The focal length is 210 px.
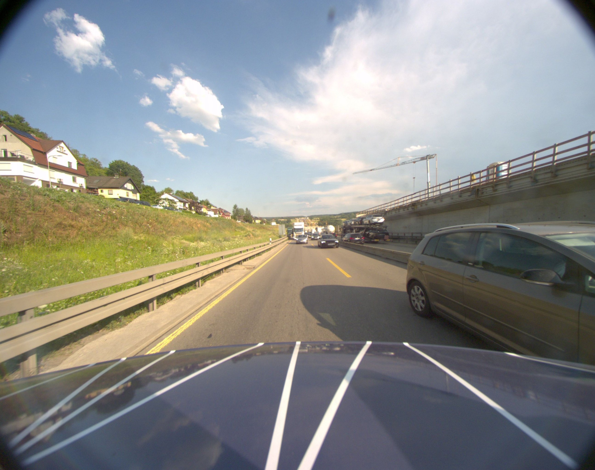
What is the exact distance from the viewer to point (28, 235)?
11.3m

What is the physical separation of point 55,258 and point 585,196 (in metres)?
28.0

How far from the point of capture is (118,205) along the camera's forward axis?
23.3 metres

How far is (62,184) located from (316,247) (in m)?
51.8

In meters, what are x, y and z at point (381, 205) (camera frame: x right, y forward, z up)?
(15.58, 39.21, 6.05)

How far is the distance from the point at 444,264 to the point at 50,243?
18.0 metres

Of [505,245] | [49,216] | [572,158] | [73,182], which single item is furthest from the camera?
[73,182]

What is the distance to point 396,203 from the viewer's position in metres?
33.2

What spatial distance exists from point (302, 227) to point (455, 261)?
4469cm

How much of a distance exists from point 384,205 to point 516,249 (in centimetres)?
3786

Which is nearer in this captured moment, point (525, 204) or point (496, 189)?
point (525, 204)

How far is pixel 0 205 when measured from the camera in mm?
11490

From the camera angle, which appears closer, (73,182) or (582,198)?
(582,198)

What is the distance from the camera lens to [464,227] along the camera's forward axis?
21.0m

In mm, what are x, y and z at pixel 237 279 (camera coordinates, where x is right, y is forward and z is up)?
(-2293, 7782, -1561)

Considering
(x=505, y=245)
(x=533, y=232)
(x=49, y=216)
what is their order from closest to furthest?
(x=505, y=245) < (x=49, y=216) < (x=533, y=232)

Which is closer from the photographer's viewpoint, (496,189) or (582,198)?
(582,198)

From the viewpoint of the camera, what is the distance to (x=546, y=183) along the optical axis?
13037 millimetres

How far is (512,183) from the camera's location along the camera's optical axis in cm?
1515

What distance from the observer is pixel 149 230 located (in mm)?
22034

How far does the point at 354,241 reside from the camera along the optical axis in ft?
74.9

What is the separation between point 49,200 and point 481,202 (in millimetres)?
34686

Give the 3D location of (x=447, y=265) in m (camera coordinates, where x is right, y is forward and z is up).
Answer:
(2.36, 3.32, -0.45)
